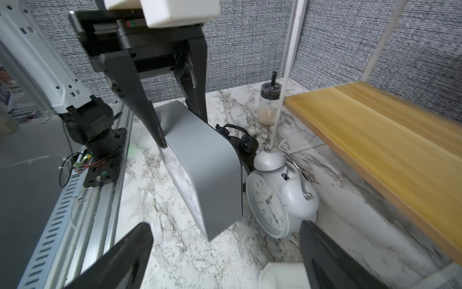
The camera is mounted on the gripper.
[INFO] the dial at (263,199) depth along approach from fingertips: 13.5 centimeters
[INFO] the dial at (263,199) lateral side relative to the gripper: Right
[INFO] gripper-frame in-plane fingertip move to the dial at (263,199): Right 6.2 centimeters / down 11.2 centimeters
